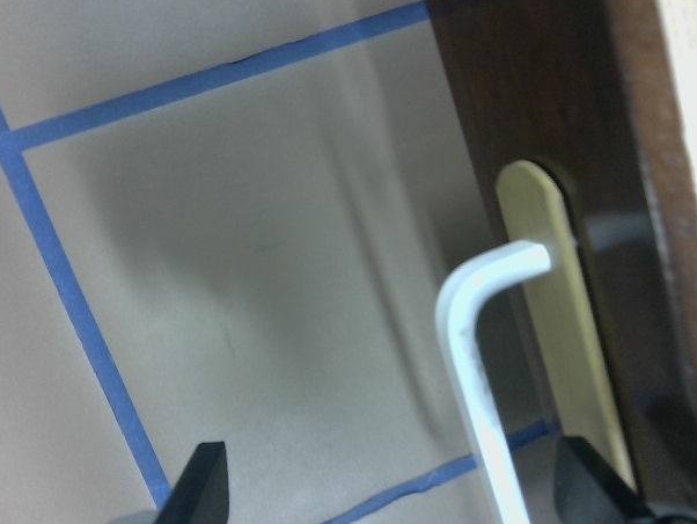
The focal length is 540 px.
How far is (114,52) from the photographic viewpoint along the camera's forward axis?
256 mm

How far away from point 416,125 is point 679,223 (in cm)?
18.4

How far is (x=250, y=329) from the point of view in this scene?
0.292 metres

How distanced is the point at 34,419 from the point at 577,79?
0.291 metres

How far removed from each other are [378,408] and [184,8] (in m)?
0.235

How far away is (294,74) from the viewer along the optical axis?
273 mm

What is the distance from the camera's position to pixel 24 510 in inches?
11.28

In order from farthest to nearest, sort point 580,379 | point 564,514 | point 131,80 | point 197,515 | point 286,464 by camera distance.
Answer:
point 286,464, point 131,80, point 580,379, point 564,514, point 197,515

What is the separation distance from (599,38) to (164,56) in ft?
0.676

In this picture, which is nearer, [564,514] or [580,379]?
[564,514]

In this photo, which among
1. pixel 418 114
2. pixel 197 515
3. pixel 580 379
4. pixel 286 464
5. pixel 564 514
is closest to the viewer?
pixel 197 515

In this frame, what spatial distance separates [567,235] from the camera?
156mm

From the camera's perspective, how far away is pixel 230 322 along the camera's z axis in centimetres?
29.0

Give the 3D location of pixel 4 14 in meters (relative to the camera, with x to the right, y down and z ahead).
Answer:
(-0.156, -0.112, 0.244)

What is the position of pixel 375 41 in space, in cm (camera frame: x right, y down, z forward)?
(1.4, -11.4, 27.8)

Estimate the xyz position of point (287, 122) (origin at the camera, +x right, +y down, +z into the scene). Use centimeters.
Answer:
(-3.1, -7.1, 27.7)

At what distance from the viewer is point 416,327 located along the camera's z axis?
311 mm

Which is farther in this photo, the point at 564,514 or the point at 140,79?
the point at 140,79

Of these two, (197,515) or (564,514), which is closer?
(197,515)

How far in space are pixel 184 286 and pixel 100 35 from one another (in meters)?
0.127

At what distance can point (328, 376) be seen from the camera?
306 mm

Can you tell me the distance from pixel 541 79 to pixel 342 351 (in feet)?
0.633

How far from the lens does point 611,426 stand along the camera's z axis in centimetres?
16.8
